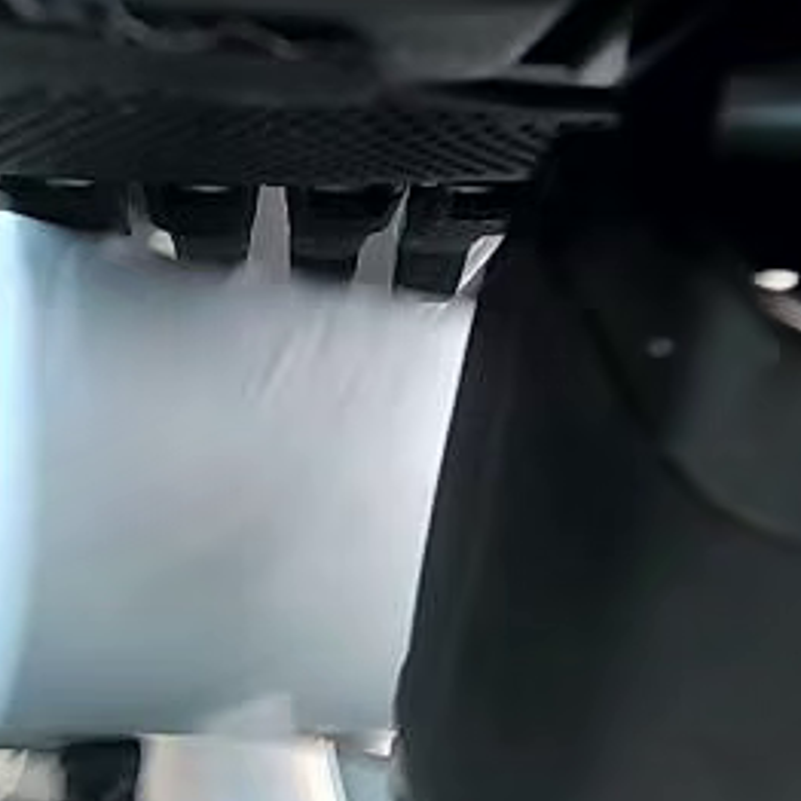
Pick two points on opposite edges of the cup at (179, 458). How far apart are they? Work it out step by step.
Actual span ≈ 5.8 cm
Edge pixels: (129, 736), (214, 273)
Apparent span = √((214 - 129)² + (736 - 273)²) = 471 px
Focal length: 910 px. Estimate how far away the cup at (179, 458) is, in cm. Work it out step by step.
Depth = focal length · actual span / apparent span = 910 · 5.8 / 471 = 11.2 cm
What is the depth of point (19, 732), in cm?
11.6
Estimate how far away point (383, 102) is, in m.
0.063
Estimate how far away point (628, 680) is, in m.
0.051
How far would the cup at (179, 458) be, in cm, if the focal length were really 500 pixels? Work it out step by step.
Depth = focal length · actual span / apparent span = 500 · 5.8 / 471 = 6.2 cm
